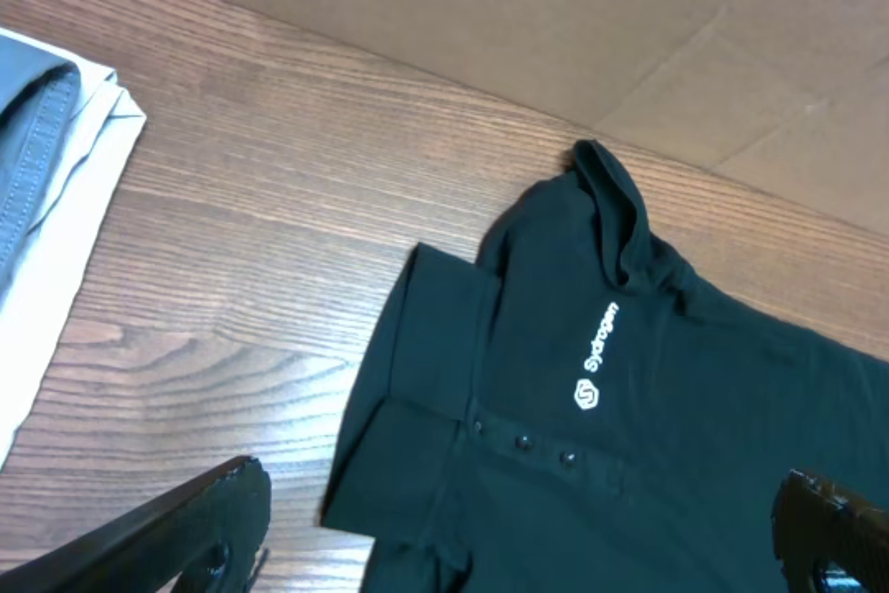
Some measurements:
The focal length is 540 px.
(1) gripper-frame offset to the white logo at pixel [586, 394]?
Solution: right by 2.0 in / down by 7.5 in / forward by 11.3 in
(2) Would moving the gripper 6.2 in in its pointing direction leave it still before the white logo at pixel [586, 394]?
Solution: yes
